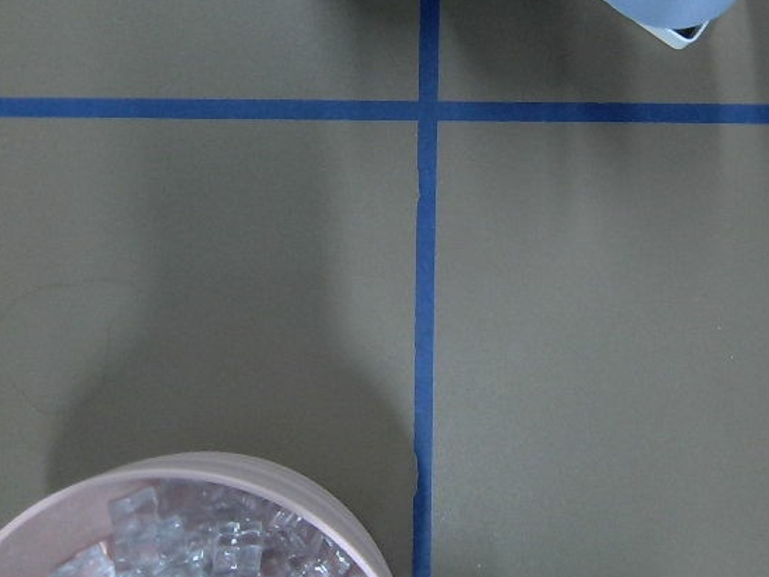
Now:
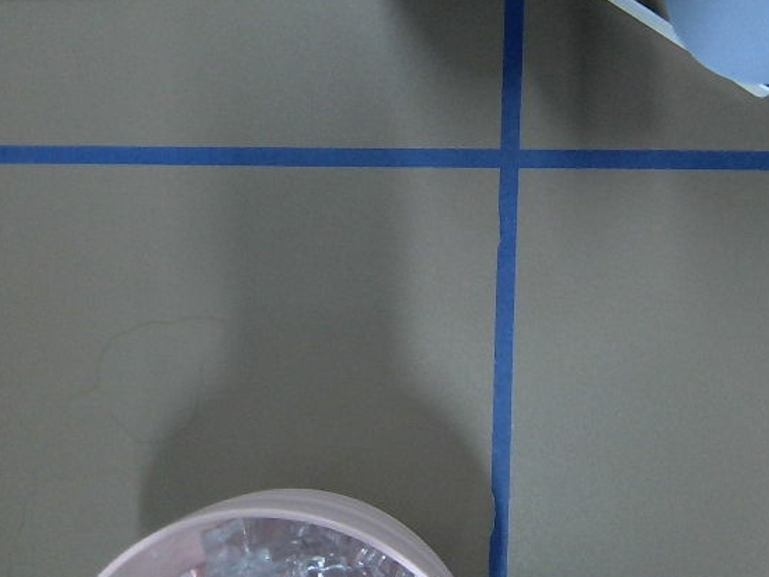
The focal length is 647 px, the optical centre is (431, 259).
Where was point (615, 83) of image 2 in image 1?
[534, 33]
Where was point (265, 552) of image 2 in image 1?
[175, 519]
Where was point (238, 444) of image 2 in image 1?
[151, 411]
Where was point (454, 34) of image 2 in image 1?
out of view
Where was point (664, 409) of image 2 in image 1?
[585, 364]
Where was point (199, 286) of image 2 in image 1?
[105, 246]
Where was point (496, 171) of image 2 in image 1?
[414, 124]
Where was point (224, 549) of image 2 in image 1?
[134, 520]
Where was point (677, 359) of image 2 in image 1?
[597, 313]
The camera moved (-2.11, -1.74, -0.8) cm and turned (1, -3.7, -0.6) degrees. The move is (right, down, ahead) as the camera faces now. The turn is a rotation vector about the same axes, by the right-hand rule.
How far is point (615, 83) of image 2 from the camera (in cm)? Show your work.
Match in image 1: (534, 33)
Lens distortion: small
With the camera's turn undone = (534, 33) rotated by (-1, 3.7, 0.6) degrees = (579, 44)
Parallax in y = 44 - 83 = -39 px
Pixels from centre = 44 - 259 = -215 px
Depth = (focal length * move down - pixels from centre * move ahead) / parallax = (647 * (-1.74) - (-215) * (-0.8)) / (-39) = (-1125.78 - 172) / (-39) = -1297.78 / (-39) = 33.3 cm
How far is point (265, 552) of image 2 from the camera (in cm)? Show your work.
Match in image 1: (175, 519)
Lens distortion: small
With the camera's turn undone = (175, 519) rotated by (-1, 3.7, 0.6) degrees = (218, 524)
Parallax in x = 218 - 265 = -47 px
Pixels from centre = 218 - 431 = -213 px
Depth = (focal length * move right - pixels from centre * move ahead) / parallax = (647 * (-2.11) - (-213) * (-0.8)) / (-47) = (-1365.17 - 170.4) / (-47) = -1535.57 / (-47) = 32.7 cm
